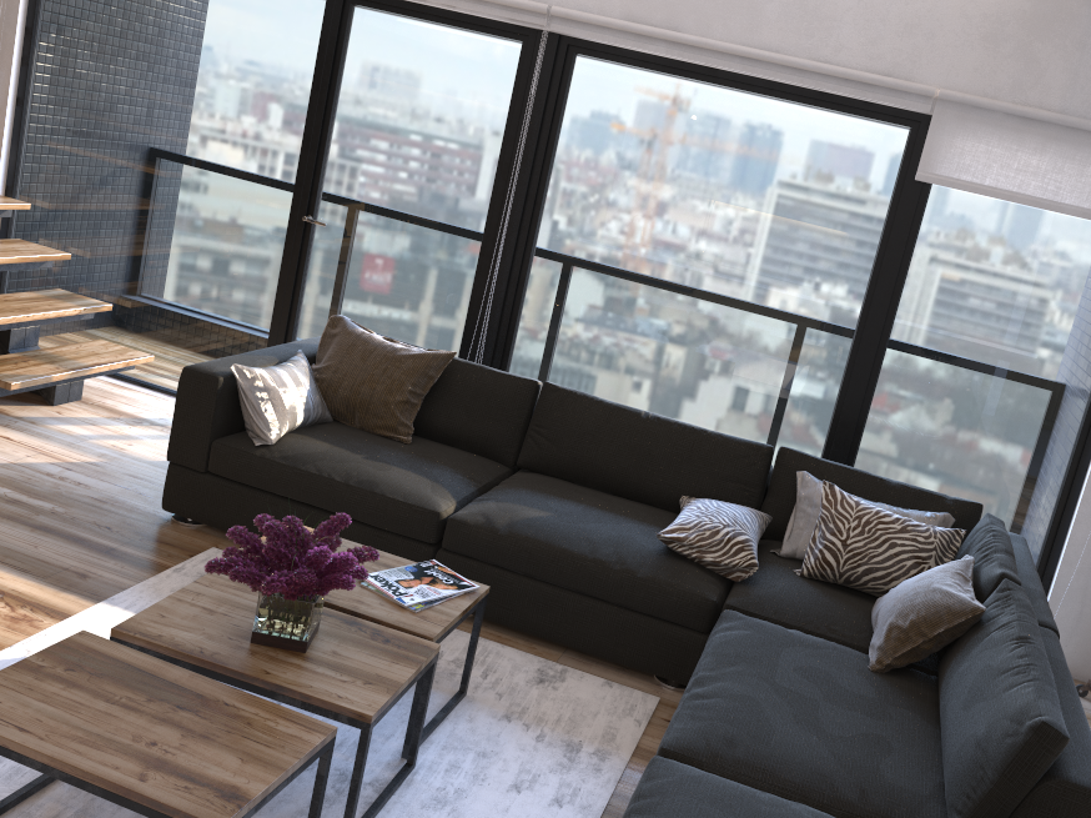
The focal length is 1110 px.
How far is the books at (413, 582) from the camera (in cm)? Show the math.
Edge pixels: (362, 583), (477, 587)
True size ≈ 32.3 cm
Size in pixels = sqrt((477 - 362)^2 + (587 - 583)^2) = 115 px
Distance = focal length * true size / size in pixels = 1110 * 32.3 / 115 = 311.8 cm
